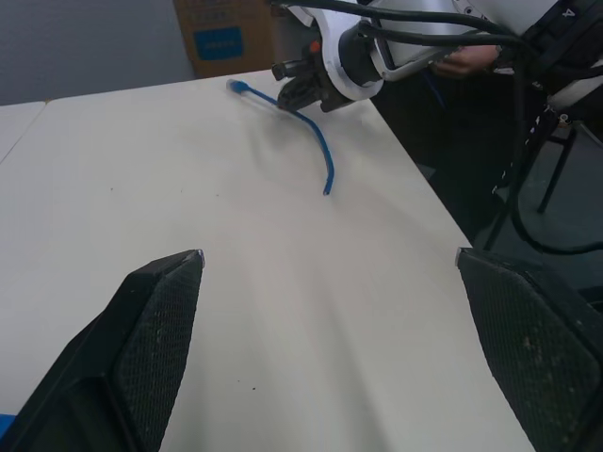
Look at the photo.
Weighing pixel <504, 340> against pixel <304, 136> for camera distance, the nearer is pixel <504, 340>.
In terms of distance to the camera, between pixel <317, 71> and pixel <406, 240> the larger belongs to pixel <317, 71>.
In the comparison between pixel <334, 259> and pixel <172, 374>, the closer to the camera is pixel <172, 374>.
